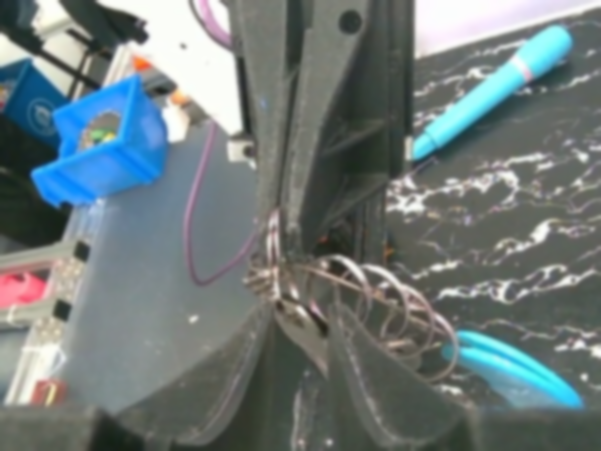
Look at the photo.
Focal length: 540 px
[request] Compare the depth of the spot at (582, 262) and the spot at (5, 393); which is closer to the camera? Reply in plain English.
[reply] The spot at (582, 262) is nearer.
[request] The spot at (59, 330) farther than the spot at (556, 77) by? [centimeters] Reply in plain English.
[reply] My estimate is 19.4 centimetres.
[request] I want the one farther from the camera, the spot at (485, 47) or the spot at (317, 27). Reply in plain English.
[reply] Probably the spot at (485, 47).
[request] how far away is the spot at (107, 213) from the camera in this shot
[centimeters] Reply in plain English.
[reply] The spot at (107, 213) sits about 96.0 centimetres away.
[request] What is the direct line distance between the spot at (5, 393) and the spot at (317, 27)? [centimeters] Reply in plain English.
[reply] The distance is about 89.0 centimetres.
